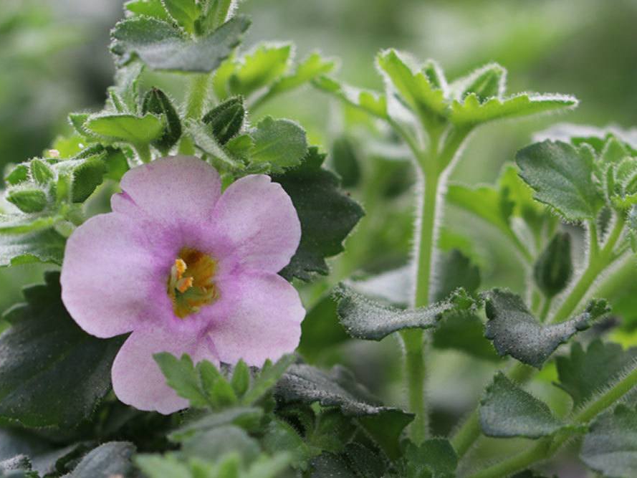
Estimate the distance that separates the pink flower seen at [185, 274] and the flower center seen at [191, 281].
0.1 centimetres
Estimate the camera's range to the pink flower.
11.4 centimetres
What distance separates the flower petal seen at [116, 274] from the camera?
10.6 centimetres
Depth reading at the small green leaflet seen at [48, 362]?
11.7 centimetres
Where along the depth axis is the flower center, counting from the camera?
11.3 centimetres
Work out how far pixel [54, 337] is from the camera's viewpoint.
11.8 centimetres
